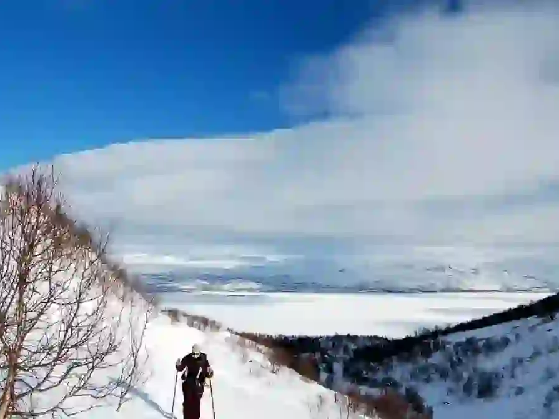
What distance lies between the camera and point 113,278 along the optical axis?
20646 millimetres

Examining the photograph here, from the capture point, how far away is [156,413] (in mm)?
13588

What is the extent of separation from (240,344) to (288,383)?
4628 millimetres

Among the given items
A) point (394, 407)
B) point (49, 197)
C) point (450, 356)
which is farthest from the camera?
point (450, 356)

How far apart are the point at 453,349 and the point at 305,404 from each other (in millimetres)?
50275

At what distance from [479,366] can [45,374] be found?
48.5m

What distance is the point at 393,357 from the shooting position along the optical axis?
73.3 metres

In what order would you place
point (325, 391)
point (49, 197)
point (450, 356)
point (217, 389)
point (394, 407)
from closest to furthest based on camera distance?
point (49, 197)
point (217, 389)
point (325, 391)
point (394, 407)
point (450, 356)

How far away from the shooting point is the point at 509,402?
41390 millimetres

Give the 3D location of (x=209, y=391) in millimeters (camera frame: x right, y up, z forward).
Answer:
(-1877, -4896, 16956)

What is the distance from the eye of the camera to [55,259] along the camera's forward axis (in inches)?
353

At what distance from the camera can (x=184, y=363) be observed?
1173 cm

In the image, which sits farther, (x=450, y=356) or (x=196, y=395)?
(x=450, y=356)

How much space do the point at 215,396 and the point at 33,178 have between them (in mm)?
10274

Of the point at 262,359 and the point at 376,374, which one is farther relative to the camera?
the point at 376,374

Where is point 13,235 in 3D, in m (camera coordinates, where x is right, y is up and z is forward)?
(-3.53, -0.34, 8.42)

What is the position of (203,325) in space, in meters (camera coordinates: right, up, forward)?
(-3.34, -5.07, 27.72)

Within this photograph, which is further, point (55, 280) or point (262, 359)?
point (262, 359)

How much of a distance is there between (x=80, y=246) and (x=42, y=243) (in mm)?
1347

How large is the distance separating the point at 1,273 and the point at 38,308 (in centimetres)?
110

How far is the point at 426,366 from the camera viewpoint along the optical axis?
62.1 m

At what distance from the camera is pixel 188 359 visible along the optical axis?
38.6ft

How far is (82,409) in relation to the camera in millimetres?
11503
